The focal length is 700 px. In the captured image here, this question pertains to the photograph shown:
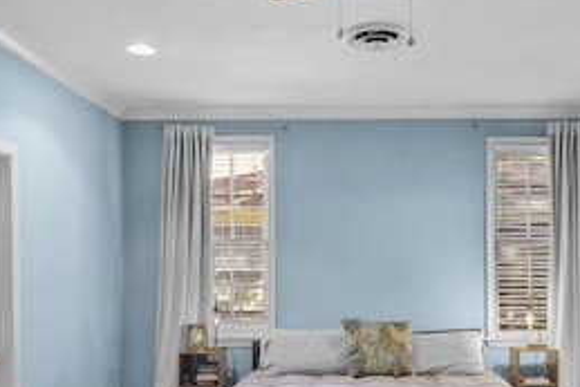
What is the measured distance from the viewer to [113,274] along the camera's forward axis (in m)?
5.75

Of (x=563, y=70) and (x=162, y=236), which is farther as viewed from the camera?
(x=162, y=236)

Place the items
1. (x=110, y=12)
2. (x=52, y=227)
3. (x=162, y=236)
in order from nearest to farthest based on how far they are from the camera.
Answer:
(x=110, y=12), (x=52, y=227), (x=162, y=236)

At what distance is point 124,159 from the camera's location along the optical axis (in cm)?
607

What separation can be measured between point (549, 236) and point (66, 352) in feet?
12.3

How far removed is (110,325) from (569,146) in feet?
12.9

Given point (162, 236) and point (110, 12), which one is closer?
point (110, 12)

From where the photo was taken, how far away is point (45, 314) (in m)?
4.65

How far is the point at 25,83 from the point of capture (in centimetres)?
457

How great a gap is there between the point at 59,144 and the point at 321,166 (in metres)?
1.99

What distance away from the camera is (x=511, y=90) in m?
5.19

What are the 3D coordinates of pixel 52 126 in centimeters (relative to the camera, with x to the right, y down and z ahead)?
(-152, -41, 490)

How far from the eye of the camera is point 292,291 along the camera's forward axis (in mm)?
5740

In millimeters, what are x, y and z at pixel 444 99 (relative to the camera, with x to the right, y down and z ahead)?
(1226, -721, 5500)

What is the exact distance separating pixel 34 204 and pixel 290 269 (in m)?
2.04

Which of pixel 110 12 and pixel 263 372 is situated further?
pixel 263 372

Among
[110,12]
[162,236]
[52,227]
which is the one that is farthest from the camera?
[162,236]

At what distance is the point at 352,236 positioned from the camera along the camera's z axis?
5.74 meters

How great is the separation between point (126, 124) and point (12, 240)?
6.68 feet

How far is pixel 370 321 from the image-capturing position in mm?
5448

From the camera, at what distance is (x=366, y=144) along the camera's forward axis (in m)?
5.82

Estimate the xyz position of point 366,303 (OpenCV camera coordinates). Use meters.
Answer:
(0.63, 0.91, 5.64)

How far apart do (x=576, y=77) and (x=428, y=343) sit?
2181 millimetres
